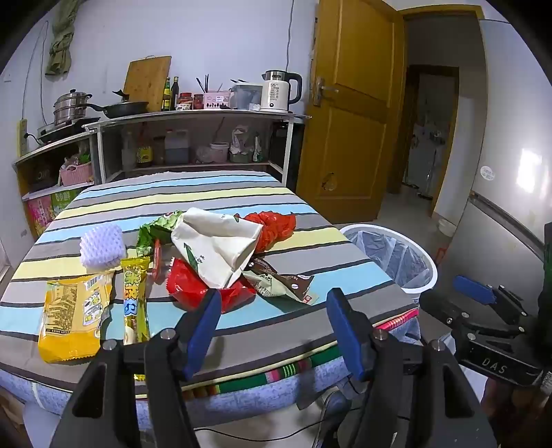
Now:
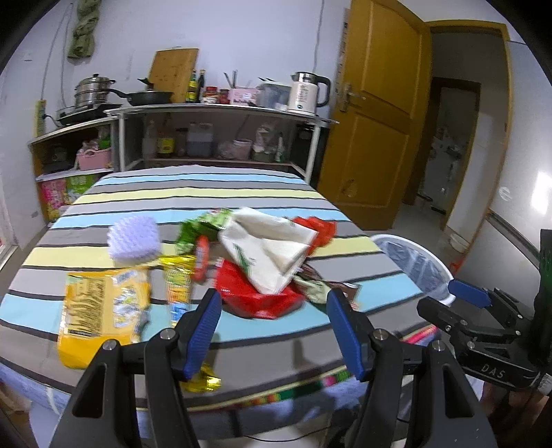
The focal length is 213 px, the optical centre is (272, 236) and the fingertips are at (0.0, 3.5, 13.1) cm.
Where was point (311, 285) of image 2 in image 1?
[259, 278]
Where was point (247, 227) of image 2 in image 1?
[196, 227]
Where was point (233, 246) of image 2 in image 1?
[184, 246]
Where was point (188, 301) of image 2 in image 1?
[139, 298]
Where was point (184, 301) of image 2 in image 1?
[134, 297]
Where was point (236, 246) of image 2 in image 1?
[186, 245]
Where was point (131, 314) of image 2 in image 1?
[95, 313]
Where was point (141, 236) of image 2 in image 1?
[107, 243]
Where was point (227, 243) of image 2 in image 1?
[178, 243]
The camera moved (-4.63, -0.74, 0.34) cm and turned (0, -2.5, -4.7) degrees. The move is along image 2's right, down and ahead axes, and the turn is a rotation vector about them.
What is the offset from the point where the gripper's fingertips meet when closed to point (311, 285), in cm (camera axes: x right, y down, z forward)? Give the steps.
Same point in image 1: (259, 278)
Lens distortion: small
With the camera's turn undone = (259, 278) rotated by (0, 2.5, 4.7) degrees = (265, 277)
Shift in x = 265 - 311 = -46 px
Pixels from centre = 265 - 272 = -7 px
Depth = (focal length · move right - pixels from centre · move ahead) / shift = (213 · (-4.63) - (-7) · 0.34) / (-46) = (-986.19 - (-2.38)) / (-46) = -983.81 / (-46) = 21.4 cm
Right of the camera = (x - centre x) · depth / focal length = (311 - 272) · 21.4 / 213 = 3.9 cm
Down from the camera = (y - centre y) · depth / focal length = (285 - 236) · 21.4 / 213 = 4.9 cm
Offset = (right, down, depth) - fingertips = (3.9, 4.9, 21.4) - (0.0, 3.5, 13.1) = (3.9, 1.4, 8.3) cm
Would closing now pinch that exact spot? no
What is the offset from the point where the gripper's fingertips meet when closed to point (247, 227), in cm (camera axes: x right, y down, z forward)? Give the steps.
Same point in image 1: (196, 227)
Lens distortion: too large to triangulate
Depth ≈ 22.2 cm
Right of the camera = (x - centre x) · depth / focal length = (247 - 272) · 22.2 / 213 = -2.6 cm
Down from the camera = (y - centre y) · depth / focal length = (227 - 236) · 22.2 / 213 = -0.9 cm
Offset = (right, down, depth) - fingertips = (-2.6, -0.9, 22.2) - (0.0, 3.5, 13.1) = (-2.6, -4.4, 9.1) cm
Would closing now pinch that exact spot? no
